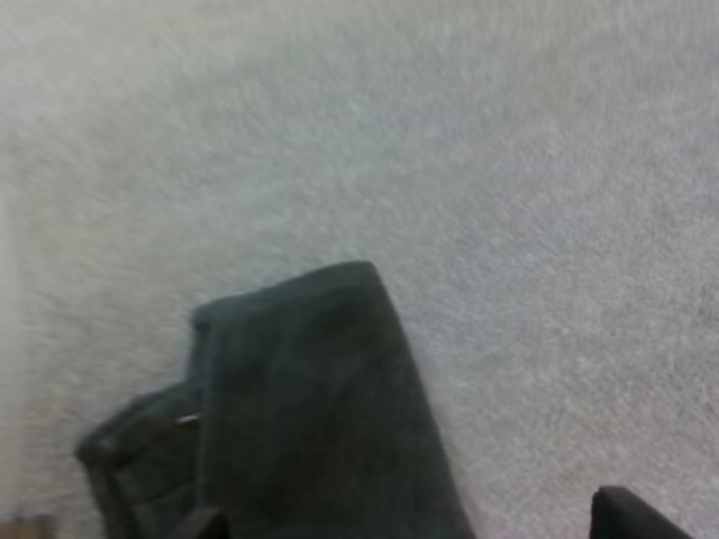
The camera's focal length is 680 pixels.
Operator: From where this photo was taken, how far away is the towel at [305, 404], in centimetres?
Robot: Around 33.6 centimetres
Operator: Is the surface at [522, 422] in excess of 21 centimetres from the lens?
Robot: Yes
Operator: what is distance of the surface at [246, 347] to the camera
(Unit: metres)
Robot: Around 0.304 metres
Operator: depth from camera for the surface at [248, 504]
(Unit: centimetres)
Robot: Around 32.1 centimetres
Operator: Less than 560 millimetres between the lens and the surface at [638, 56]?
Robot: Yes
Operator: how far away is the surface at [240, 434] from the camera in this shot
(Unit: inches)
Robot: Around 12.6 inches
